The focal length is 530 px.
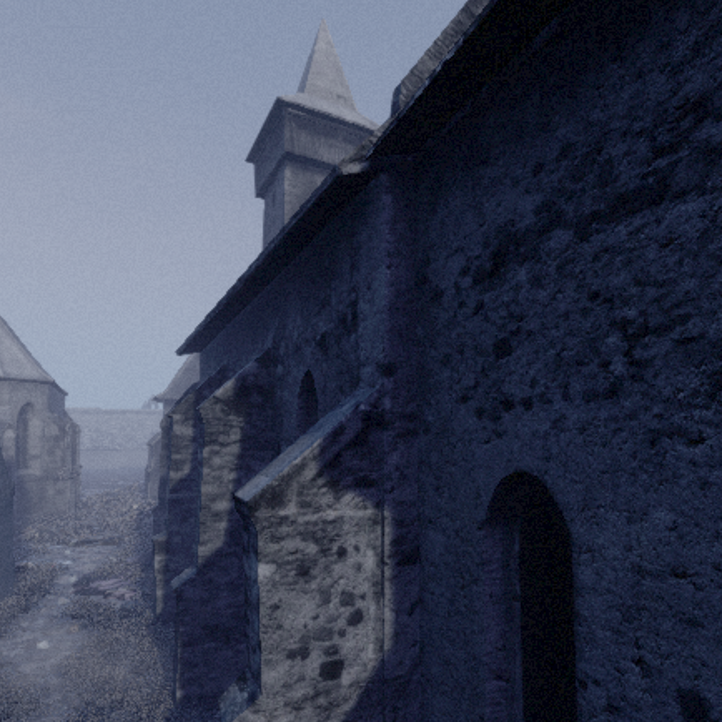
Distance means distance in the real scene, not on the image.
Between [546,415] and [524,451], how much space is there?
350mm

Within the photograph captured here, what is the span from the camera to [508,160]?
13.7 ft

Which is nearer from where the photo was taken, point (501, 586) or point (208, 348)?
point (501, 586)

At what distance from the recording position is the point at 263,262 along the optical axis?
321 inches

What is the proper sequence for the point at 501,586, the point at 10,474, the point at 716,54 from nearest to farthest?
the point at 716,54, the point at 501,586, the point at 10,474

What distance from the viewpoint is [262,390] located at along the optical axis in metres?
9.12

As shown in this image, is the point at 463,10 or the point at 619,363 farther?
the point at 463,10

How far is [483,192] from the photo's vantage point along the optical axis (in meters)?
4.46

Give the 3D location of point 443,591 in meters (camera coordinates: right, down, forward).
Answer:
(0.76, 2.11, 4.63)

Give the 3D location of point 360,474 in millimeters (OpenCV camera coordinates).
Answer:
(11, 1099, 5026)

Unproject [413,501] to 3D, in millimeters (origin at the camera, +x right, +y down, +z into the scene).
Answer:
(535, 1401, 5136)

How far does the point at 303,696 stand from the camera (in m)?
4.54

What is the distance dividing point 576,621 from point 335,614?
2.35m

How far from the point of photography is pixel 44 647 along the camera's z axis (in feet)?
37.9

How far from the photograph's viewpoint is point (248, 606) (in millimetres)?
4903

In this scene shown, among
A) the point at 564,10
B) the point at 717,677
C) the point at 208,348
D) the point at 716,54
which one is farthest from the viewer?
the point at 208,348

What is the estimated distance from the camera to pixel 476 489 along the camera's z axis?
427cm

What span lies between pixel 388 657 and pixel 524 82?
5036 millimetres

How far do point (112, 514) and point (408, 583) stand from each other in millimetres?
28228

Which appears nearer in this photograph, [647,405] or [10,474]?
[647,405]

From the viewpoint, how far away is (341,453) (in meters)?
4.98

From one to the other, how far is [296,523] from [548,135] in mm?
3700

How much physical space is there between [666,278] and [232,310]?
9730mm
